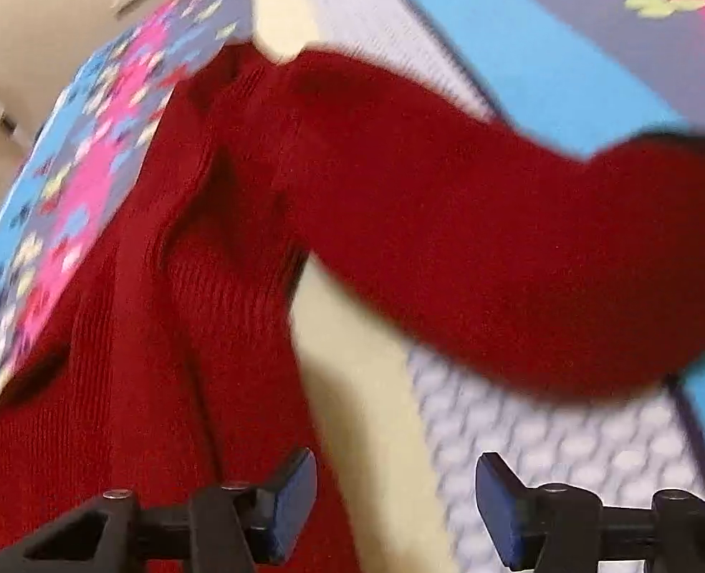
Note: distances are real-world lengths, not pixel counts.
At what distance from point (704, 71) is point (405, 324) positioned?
0.288 metres

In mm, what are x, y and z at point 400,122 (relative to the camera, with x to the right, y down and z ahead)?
(30, -107, 338)

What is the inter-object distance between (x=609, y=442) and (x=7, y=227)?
871 mm

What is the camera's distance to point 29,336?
486 millimetres

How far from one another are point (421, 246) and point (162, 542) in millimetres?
214

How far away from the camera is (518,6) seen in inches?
17.85

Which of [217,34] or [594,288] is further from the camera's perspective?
[217,34]

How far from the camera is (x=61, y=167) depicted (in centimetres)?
77.3

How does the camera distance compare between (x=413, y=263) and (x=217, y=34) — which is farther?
(x=217, y=34)

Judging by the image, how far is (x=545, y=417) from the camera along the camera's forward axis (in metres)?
0.211

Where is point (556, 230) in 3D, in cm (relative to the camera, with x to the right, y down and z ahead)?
(8.9, -2.6, 22.3)

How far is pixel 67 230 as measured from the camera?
1.953 feet

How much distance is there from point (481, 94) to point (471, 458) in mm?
276

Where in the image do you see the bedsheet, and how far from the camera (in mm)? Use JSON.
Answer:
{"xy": [602, 15], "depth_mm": 393}

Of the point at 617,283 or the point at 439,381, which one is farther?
the point at 439,381

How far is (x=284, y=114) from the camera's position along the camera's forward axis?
411 millimetres

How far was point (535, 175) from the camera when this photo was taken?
26.3 centimetres

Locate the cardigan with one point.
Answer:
[165, 330]

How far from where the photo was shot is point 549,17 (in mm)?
419
